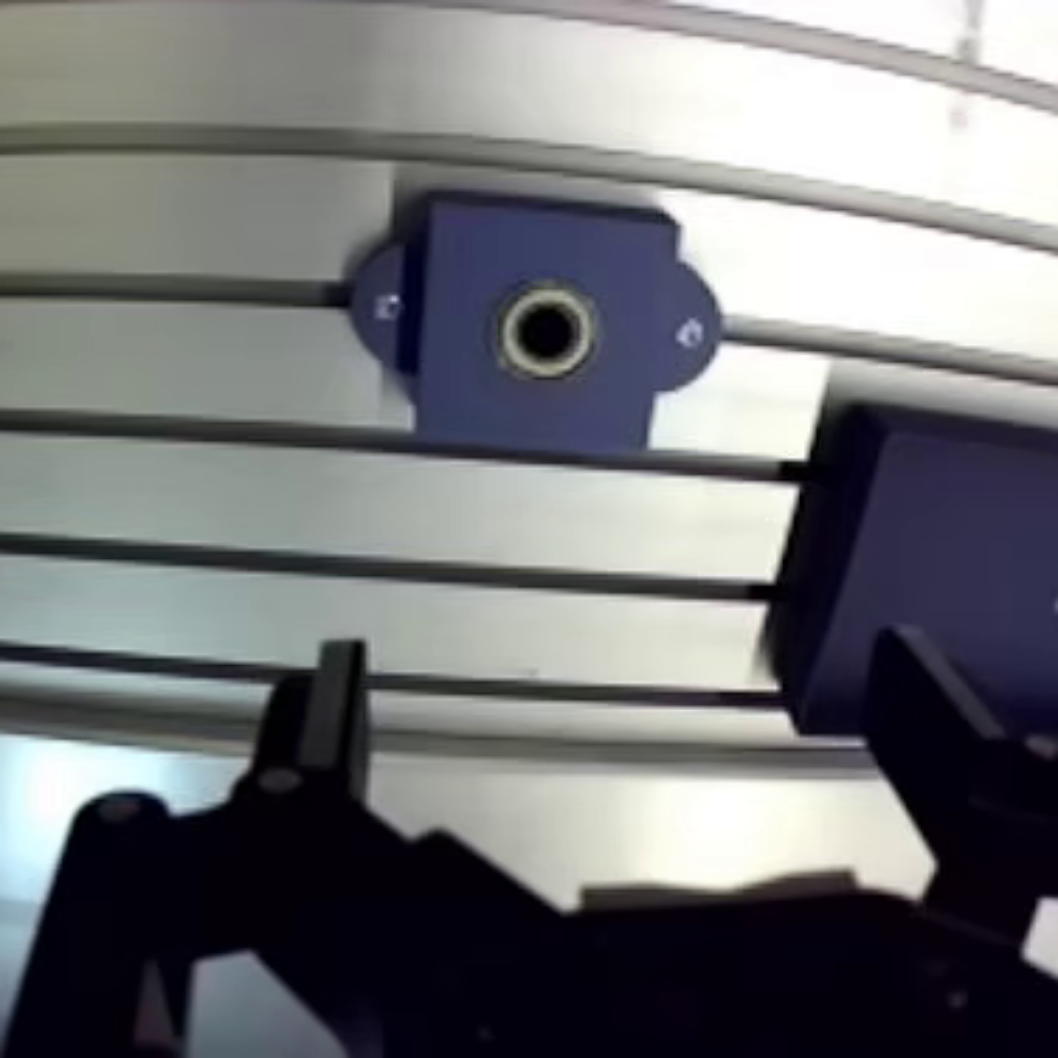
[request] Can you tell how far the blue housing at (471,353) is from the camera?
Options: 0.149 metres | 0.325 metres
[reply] 0.325 metres
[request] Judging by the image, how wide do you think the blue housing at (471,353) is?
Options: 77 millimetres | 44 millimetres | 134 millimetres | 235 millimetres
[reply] 77 millimetres
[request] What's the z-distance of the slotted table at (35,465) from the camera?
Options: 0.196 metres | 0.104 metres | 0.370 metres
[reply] 0.370 metres
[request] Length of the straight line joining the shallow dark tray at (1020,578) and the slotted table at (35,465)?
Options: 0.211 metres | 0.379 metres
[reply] 0.379 metres
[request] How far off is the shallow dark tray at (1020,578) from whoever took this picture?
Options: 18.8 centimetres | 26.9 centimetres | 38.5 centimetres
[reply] 38.5 centimetres
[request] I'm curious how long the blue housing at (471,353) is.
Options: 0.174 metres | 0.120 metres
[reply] 0.120 metres
